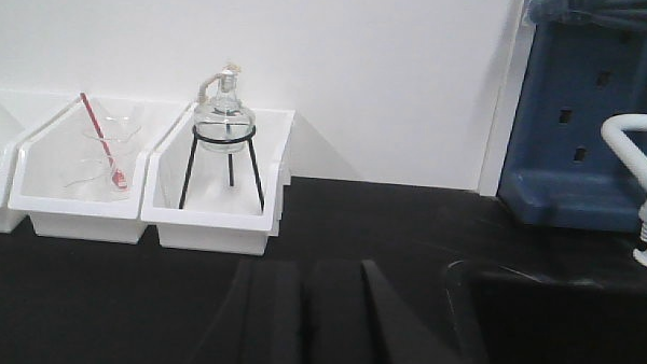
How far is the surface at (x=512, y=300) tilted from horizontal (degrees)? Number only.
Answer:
1
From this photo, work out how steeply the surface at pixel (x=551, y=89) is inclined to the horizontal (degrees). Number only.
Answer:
89
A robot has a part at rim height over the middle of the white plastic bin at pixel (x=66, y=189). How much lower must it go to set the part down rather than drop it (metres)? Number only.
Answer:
0.097
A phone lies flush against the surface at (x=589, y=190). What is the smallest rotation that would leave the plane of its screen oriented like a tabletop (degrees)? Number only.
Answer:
6
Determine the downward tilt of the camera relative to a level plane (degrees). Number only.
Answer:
29
